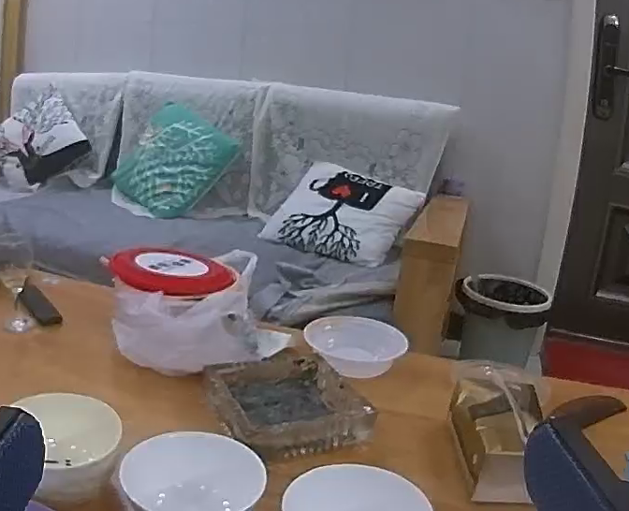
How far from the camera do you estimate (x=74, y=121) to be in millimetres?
2105

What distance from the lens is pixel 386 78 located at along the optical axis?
1.894 m

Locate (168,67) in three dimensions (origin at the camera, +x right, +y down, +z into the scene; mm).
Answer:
(-561, -733, 2116)

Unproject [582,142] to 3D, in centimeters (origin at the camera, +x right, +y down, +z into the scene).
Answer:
(90.3, -37.4, 176.2)

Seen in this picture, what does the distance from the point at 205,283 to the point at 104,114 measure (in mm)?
1615

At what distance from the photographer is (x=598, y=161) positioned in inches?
76.20

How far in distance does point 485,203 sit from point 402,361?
48.48 inches

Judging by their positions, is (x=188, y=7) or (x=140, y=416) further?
(x=188, y=7)

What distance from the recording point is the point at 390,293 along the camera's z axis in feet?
4.419

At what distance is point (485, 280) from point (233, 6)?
1.321 metres

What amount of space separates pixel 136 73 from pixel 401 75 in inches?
39.64

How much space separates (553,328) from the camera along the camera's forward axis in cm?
213.5

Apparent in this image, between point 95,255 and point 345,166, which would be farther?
point 345,166

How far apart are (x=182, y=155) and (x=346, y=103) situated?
0.576 m

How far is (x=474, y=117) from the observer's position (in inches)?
72.56

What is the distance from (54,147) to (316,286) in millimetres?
1280

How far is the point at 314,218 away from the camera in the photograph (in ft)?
5.509

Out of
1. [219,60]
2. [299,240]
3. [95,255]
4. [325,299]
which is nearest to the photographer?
[325,299]

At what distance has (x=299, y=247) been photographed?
5.473ft

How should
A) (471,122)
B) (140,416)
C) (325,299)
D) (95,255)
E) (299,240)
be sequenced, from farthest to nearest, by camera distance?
(471,122), (299,240), (95,255), (325,299), (140,416)

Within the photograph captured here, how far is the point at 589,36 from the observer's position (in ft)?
5.425

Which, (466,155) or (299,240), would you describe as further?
(466,155)

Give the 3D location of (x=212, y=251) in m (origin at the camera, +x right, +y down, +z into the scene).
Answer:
(-0.280, -0.011, 1.578)
